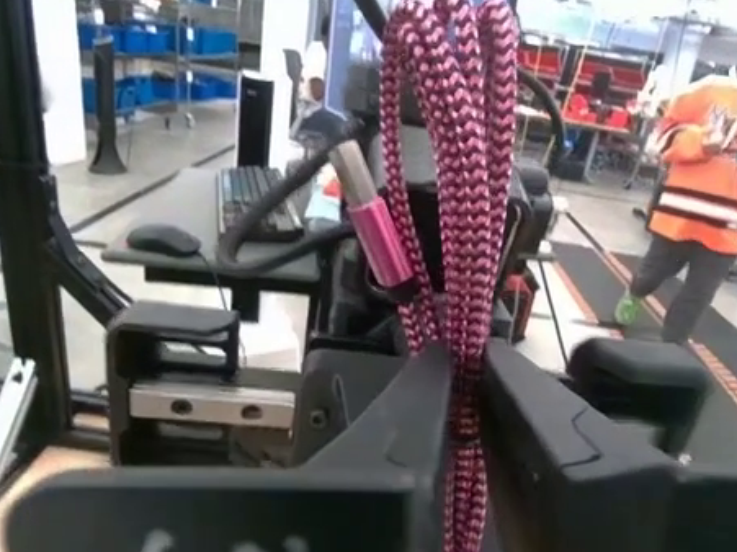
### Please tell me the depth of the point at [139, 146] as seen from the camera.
about 15.7 feet

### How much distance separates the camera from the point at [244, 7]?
about 16.6 feet

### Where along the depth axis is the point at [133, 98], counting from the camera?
about 15.8 feet

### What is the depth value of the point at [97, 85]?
about 12.6 feet

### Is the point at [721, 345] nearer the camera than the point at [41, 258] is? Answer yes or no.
no

